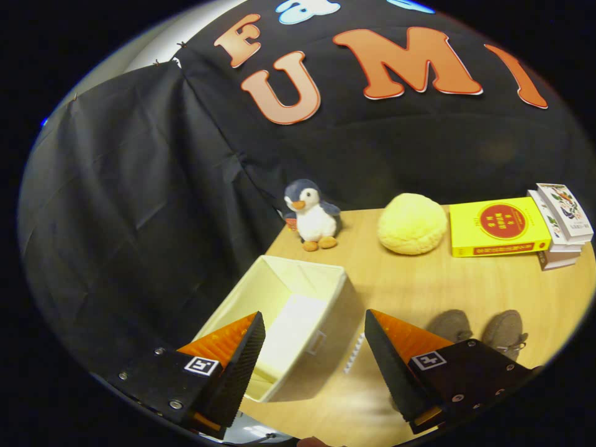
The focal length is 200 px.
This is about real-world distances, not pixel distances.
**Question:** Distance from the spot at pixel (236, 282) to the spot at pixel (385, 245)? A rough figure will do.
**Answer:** distance from the spot at pixel (385, 245) to the spot at pixel (236, 282) is roughly 753 mm

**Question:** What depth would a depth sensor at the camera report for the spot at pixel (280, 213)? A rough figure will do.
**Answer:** The spot at pixel (280, 213) is at a depth of 1046 mm.

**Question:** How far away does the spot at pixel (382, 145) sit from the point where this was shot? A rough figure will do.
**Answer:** The camera sees the spot at pixel (382, 145) at a depth of 545 mm.

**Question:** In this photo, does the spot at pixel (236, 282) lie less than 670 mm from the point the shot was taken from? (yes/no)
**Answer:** no

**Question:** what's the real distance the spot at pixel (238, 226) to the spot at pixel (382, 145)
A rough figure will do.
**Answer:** The Euclidean distance from the spot at pixel (238, 226) to the spot at pixel (382, 145) measures 720 mm.

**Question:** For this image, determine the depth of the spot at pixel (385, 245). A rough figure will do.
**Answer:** Seen from the camera, the spot at pixel (385, 245) lies at a depth of 435 mm.

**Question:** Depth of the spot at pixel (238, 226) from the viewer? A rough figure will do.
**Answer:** The spot at pixel (238, 226) has a depth from the camera of 935 mm.

